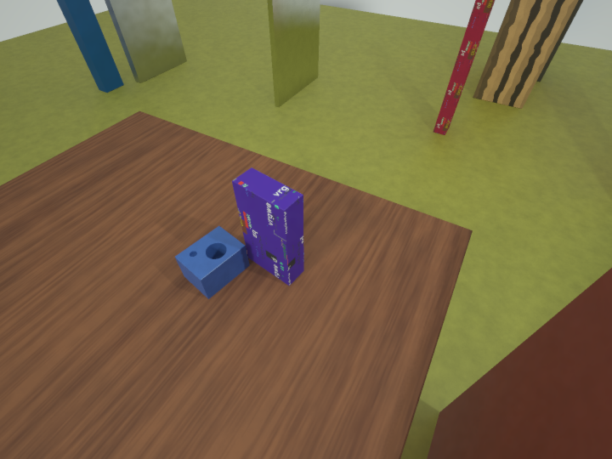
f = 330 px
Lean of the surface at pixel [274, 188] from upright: 90 deg
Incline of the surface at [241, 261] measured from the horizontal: 90 deg
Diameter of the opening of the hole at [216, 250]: 2.9 cm
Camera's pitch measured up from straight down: 42 deg
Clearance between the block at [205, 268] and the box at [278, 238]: 0.9 cm
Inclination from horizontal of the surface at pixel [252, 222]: 90 deg
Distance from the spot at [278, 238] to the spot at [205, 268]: 11.2 cm
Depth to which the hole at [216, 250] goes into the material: 3.0 cm
